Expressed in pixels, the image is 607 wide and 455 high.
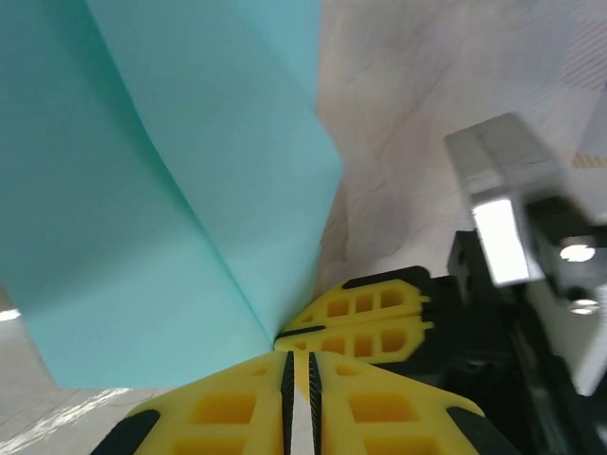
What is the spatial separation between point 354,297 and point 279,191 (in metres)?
0.061

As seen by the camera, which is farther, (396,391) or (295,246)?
(295,246)

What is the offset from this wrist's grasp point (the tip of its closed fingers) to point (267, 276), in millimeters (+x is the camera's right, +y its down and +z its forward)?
(-12, -17, 51)

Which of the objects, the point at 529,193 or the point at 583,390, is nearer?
the point at 529,193

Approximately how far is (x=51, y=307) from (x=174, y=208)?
0.039 metres

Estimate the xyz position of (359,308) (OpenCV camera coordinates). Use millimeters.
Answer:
(27, 34, 160)

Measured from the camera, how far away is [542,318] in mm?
128

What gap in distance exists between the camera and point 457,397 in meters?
0.065

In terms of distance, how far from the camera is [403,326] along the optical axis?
0.138 metres

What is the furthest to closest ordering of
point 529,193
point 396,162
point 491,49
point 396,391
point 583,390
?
1. point 491,49
2. point 396,162
3. point 583,390
4. point 529,193
5. point 396,391

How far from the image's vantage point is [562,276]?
0.091m

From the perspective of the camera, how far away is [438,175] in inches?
8.63

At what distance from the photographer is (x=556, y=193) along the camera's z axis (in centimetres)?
9.1

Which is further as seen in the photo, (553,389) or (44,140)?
(553,389)

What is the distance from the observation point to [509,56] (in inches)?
8.95

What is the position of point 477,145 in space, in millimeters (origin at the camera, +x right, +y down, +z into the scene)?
(54, -25, 112)

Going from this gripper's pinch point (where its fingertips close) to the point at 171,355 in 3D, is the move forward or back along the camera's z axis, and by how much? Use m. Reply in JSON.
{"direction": "forward", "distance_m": 0.031}

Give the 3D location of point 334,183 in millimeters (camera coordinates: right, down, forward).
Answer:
(15, -18, 151)

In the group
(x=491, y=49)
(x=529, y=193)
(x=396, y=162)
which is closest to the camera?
(x=529, y=193)

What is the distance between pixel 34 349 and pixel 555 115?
0.433 metres

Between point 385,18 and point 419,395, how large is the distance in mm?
128

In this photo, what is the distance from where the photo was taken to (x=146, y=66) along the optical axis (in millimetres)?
85

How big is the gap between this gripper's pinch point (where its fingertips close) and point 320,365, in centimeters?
1.6

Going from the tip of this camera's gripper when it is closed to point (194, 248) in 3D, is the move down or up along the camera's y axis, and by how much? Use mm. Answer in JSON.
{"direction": "up", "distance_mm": 29}

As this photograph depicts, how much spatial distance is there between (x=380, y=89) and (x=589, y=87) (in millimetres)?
410

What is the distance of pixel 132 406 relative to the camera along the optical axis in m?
0.120
